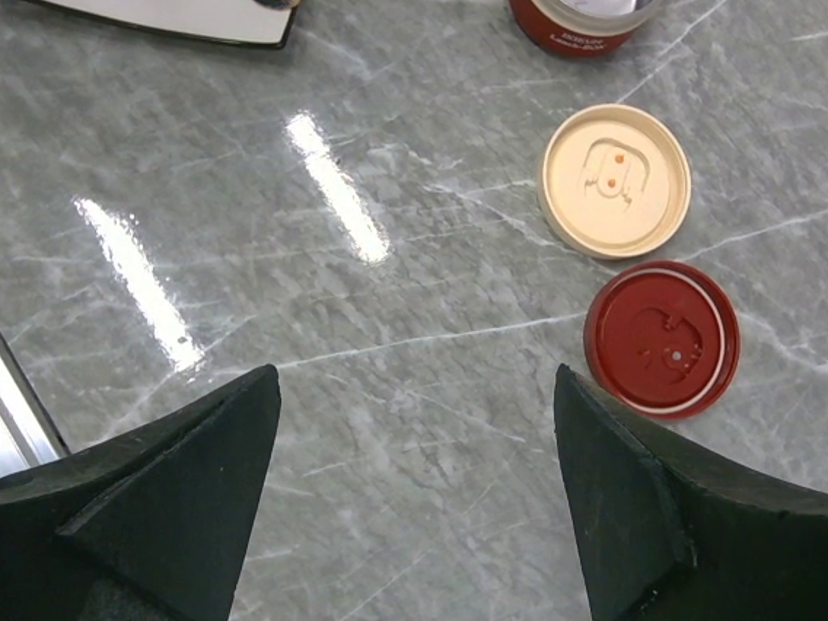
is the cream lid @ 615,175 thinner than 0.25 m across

yes

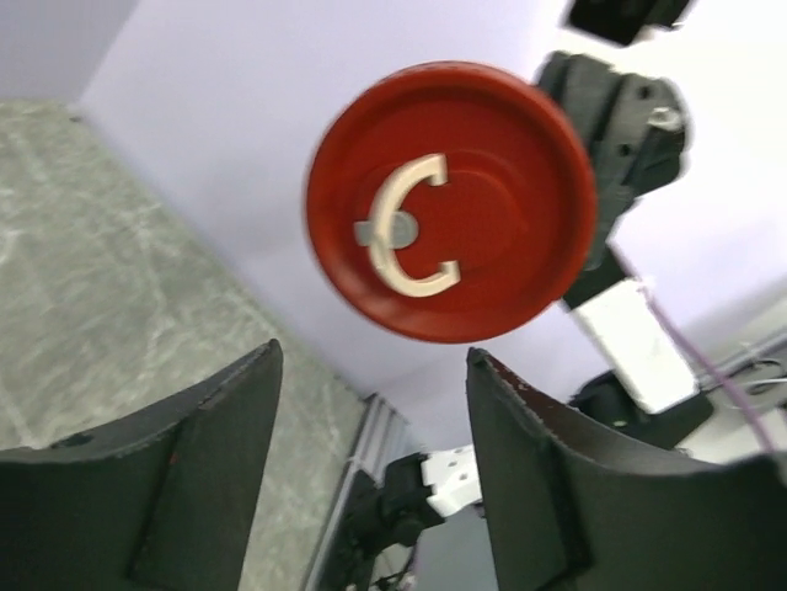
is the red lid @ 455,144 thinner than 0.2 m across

yes

